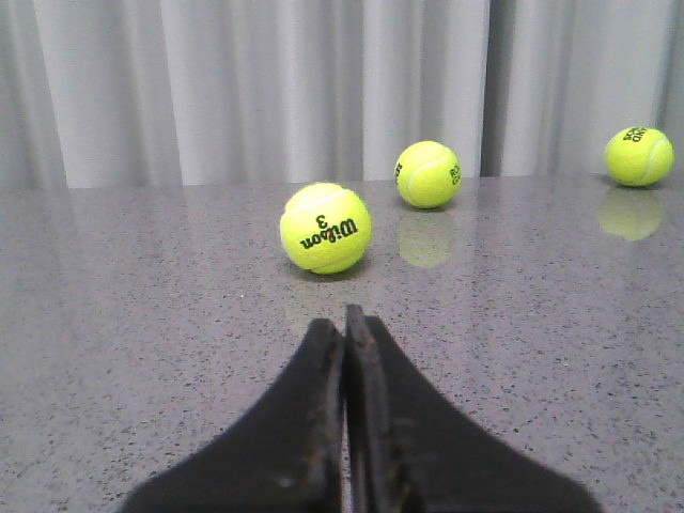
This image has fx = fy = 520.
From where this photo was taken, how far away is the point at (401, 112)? 25.6 in.
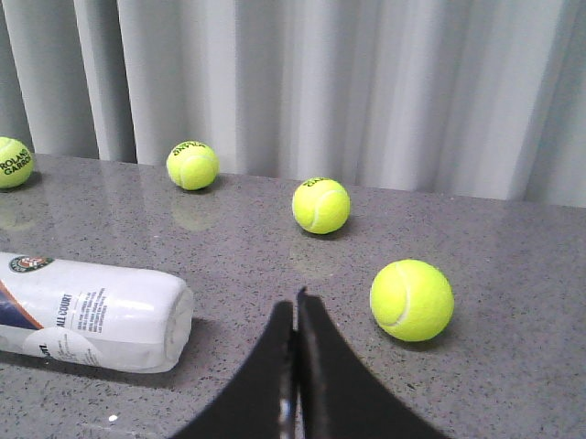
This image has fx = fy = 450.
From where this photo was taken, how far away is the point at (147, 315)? 12.1 in.
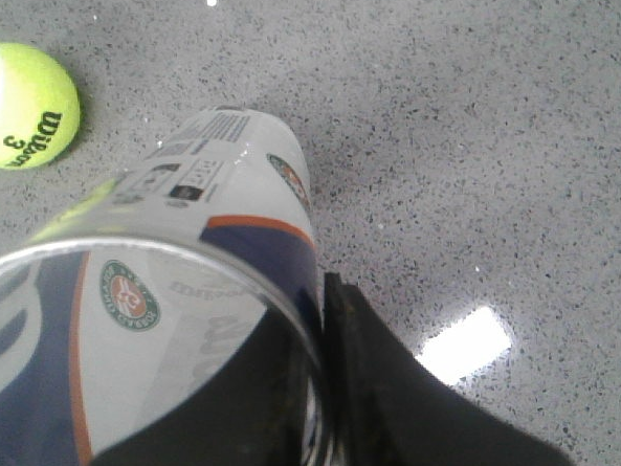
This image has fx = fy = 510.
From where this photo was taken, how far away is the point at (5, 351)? 5.0 in.
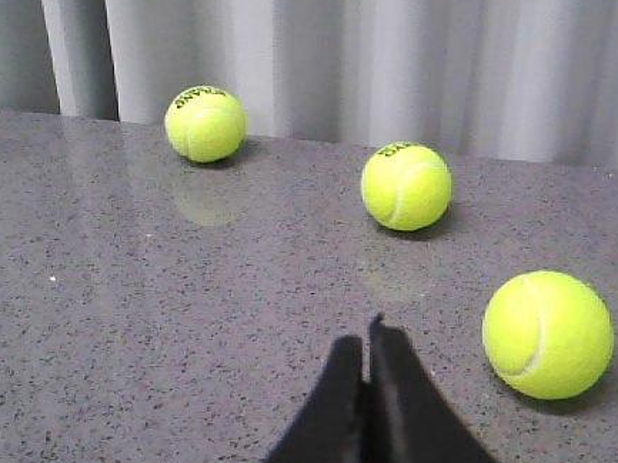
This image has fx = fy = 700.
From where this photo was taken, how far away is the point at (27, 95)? 30.1 in.
